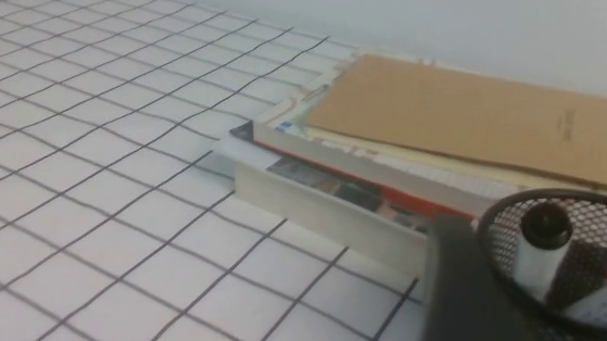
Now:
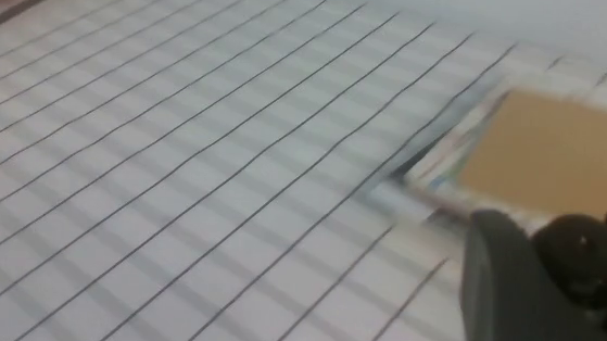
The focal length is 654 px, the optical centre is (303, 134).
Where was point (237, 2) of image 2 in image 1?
[90, 6]
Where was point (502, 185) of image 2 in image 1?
[351, 126]
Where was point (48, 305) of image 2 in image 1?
out of view
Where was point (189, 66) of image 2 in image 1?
[26, 55]
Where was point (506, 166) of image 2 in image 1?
[357, 113]
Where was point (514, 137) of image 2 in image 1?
[365, 91]
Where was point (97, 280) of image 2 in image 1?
out of view
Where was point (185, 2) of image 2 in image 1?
[31, 4]
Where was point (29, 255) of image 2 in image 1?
out of view
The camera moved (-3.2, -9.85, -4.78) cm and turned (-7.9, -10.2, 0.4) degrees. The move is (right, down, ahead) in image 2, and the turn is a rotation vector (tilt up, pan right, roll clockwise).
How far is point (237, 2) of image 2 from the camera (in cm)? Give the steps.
Match in image 1: (90, 6)
Lens distortion: small
Corrected for the turn = (90, 6) rotated by (7.9, 10.2, -0.4) degrees = (207, -82)
Disparity in y = -82 - 2 = -84 px
Pixels from centre = -82 - 134 = -216 px
Depth = (focal length × move down - pixels from centre × move ahead) / disparity = (654 × (-9.85) - (-216) × (-4.78)) / (-84) = (-6441.9 - 1032.48) / (-84) = -7474.38 / (-84) = 89.0 cm
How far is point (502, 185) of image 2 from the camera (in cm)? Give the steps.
Match in image 1: (351, 126)
Lens distortion: small
Corrected for the turn = (351, 126) rotated by (7.9, 10.2, -0.4) degrees = (472, 32)
Disparity in y = 32 - 185 = -153 px
Pixels from centre = 32 - 134 = -102 px
Depth = (focal length × move down - pixels from centre × move ahead) / disparity = (654 × (-9.85) - (-102) × (-4.78)) / (-153) = (-6441.9 - 487.56) / (-153) = -6929.46 / (-153) = 45.3 cm
